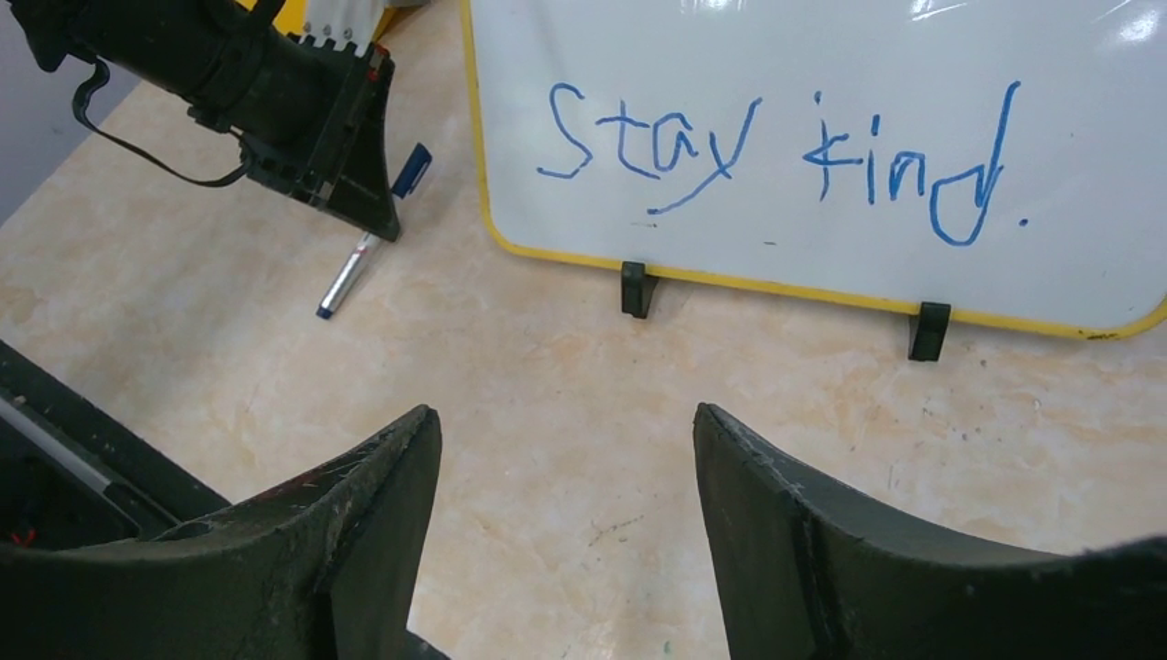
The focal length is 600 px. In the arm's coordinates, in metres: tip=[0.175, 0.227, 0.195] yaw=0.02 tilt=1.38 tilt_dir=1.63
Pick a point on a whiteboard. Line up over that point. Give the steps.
Whiteboard: at (889, 154)
Where the gripper would land: (650, 541)
Gap right in the picture ≈ 0.130 m
Gap up in the picture ≈ 0.149 m
Picture right, in the arm's axes = (cos(yaw), sin(yaw)) = (cos(0.02), sin(0.02)) = (1.000, 0.020)
Picture up, in the arm's axes = (-sin(yaw), cos(yaw)) = (-0.020, 1.000)
Move = gap right × picture right + gap up × picture up = 0.130 × (1.000, 0.020) + 0.149 × (-0.020, 1.000) = (0.127, 0.152) m
Target = tip + move = (0.175, 0.227) + (0.127, 0.152) = (0.302, 0.379) m
Length of the move = √(0.127² + 0.152²) = 0.198 m
Already lined up (within 0.02 m)? 0.198 ≥ 0.02, so no
